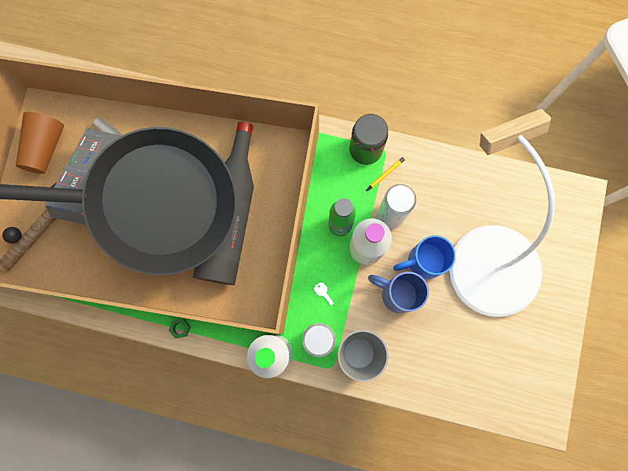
### At what distance from the camera does the bottle at [269, 355] appear? Use centimeters. No need to be exact. Don't use digits.
seventy-nine centimetres

### Checking: how far is the cup at [37, 141] from the point at [151, 282]? Use centimeters. No need to be exact. Don't use digits.
thirty-three centimetres

### Which object has the greater depth, the cup at [37, 141] or the can at [319, 340]?
the cup

### What's farther from the viewpoint: the point at [466, 97] or the point at [354, 319]?
the point at [466, 97]

### Along the viewing direction, how far away is the point at [270, 67]? Use centimeters. No need to be exact. Don't use digits.
one hundred eighty-four centimetres

### Of the point at [170, 70] and the point at [458, 275], which sits deeper in the scene?
the point at [170, 70]

